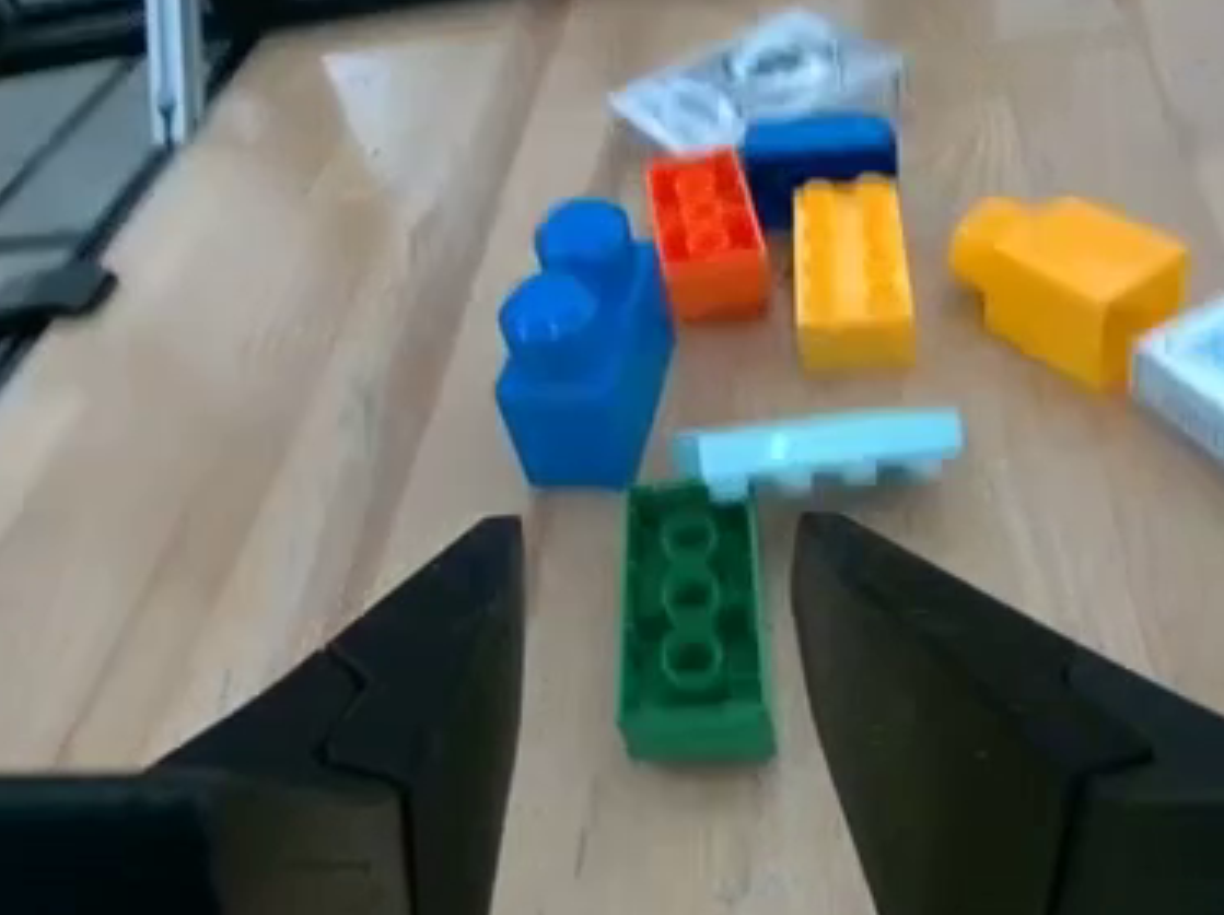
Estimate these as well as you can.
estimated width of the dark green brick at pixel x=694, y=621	0.03m
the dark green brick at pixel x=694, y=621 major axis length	0.07m
